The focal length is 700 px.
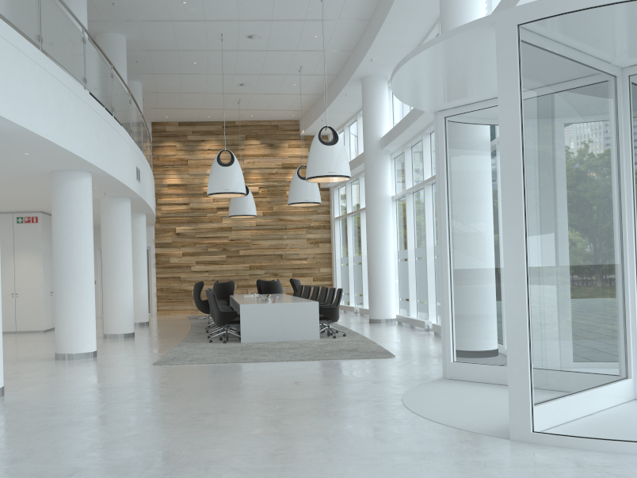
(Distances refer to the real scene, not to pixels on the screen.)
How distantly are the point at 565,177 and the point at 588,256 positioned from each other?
0.57m

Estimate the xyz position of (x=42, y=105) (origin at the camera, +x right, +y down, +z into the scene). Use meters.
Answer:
(-3.47, -1.68, 8.78)

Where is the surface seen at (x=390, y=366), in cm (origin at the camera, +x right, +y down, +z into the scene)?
(96, 171, 941)

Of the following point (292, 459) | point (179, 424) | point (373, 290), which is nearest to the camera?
point (292, 459)

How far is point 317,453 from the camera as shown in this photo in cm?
494

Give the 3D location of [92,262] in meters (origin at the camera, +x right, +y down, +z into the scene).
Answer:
(-3.78, 0.40, 11.60)

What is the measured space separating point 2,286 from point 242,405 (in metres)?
12.9

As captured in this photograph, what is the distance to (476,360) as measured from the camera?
7.94m

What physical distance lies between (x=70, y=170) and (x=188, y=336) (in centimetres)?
496

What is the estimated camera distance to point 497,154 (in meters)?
7.79

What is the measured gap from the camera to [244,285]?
958 inches

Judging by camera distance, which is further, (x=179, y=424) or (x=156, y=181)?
(x=156, y=181)

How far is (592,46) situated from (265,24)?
446 inches

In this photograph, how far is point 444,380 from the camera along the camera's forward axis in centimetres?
811

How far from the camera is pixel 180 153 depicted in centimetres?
2434

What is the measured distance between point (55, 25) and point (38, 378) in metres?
4.76

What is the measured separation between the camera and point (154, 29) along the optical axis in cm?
1537

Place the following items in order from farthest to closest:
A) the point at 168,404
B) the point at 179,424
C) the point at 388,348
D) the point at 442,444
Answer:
the point at 388,348 → the point at 168,404 → the point at 179,424 → the point at 442,444

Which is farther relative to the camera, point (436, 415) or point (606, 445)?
point (436, 415)

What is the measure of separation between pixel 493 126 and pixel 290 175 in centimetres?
1722

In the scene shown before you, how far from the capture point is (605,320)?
487 centimetres

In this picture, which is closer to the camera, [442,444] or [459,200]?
[442,444]

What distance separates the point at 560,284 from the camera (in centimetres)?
503
